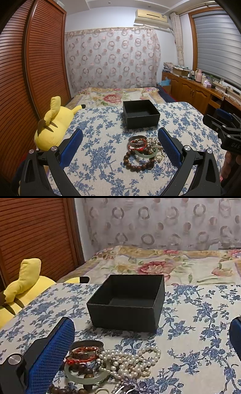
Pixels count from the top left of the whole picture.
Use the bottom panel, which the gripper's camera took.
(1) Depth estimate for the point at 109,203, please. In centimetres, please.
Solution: around 213.8 centimetres
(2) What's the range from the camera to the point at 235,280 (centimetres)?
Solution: around 95.6 centimetres
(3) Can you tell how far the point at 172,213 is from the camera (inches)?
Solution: around 77.3 inches
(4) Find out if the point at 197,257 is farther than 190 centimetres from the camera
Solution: no
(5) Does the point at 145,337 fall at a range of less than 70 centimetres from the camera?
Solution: yes
